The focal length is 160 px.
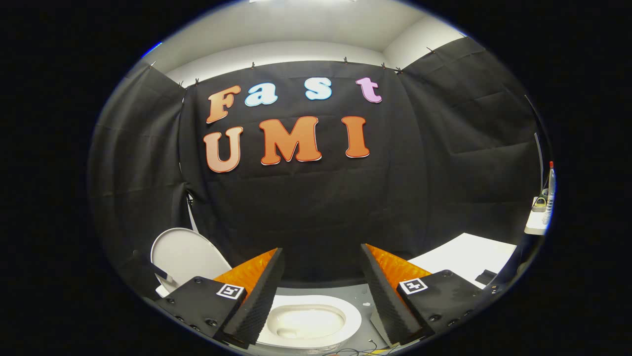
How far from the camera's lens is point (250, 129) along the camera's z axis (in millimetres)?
1017

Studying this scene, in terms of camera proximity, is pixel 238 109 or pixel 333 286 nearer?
pixel 238 109

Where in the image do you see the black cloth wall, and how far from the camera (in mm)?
(316, 208), 1081 mm

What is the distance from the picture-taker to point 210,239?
118.8cm

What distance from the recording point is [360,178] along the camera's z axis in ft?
3.559

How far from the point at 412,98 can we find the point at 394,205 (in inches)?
41.46

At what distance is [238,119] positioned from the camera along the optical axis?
1.010 meters

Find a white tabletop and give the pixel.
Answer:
(461, 256)

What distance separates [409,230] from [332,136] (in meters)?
1.010

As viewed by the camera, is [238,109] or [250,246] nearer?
[238,109]

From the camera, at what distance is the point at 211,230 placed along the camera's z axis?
1.199 metres

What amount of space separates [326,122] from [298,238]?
97.2 cm

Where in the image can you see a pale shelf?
[535,225]

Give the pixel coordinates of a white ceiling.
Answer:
(306, 30)

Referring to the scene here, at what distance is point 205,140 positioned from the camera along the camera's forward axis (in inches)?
39.61

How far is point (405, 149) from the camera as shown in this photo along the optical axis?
1.062 m

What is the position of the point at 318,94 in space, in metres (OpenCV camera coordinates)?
(-0.020, -0.785, 1.060)

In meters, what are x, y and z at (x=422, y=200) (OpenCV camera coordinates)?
(0.775, 0.140, 1.059)

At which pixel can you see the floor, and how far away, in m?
[356, 296], 1.056 m

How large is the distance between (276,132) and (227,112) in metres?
0.485

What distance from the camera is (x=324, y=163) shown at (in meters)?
1.067

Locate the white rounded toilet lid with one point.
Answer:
(185, 256)
